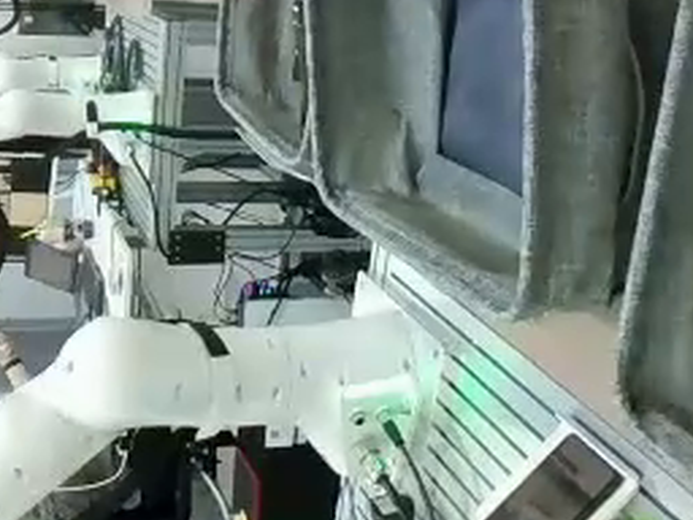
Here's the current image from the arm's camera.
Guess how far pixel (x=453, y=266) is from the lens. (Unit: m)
Roughly 0.59 m from the viewpoint.
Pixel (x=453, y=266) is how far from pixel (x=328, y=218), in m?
It comes to 2.05 m.
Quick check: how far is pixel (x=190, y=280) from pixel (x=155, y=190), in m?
Close to 0.35 m.
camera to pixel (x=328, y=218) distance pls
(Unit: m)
2.63 m from the camera.
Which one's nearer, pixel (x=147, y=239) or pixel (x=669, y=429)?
Pixel (x=669, y=429).
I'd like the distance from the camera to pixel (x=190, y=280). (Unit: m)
Approximately 2.63 m.
